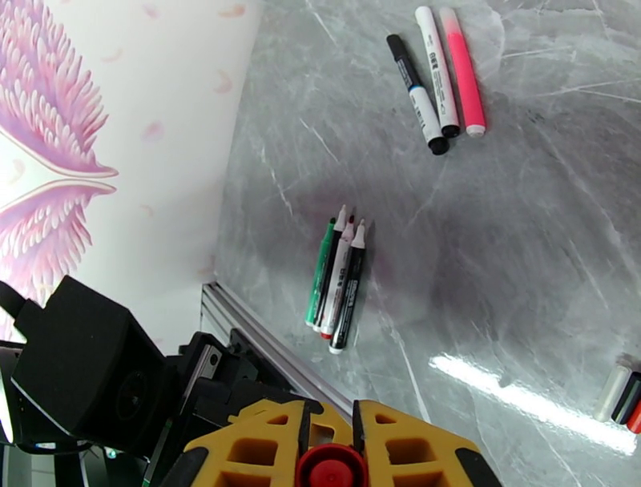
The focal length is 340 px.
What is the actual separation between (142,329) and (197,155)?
66.5 centimetres

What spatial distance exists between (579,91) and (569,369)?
186 mm

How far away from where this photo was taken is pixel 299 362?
1.345 feet

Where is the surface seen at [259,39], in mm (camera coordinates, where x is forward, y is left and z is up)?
(601, 147, 430)

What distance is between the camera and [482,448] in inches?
8.06

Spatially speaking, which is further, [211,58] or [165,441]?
[211,58]

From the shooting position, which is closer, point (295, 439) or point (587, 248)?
point (295, 439)

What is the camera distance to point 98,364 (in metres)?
0.066

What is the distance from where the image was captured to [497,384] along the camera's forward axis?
0.679 ft

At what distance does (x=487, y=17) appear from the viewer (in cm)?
21.2

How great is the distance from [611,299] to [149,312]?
31.58 inches

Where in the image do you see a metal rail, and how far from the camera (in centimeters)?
[265,352], 47.5 centimeters

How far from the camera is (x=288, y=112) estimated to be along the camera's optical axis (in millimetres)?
470

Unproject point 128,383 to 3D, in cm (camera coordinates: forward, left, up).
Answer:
(8.1, 6.0, -4.2)

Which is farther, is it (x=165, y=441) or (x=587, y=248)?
(x=587, y=248)

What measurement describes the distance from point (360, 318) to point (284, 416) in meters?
0.256

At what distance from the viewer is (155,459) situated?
0.111 metres

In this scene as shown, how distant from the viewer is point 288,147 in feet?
1.515
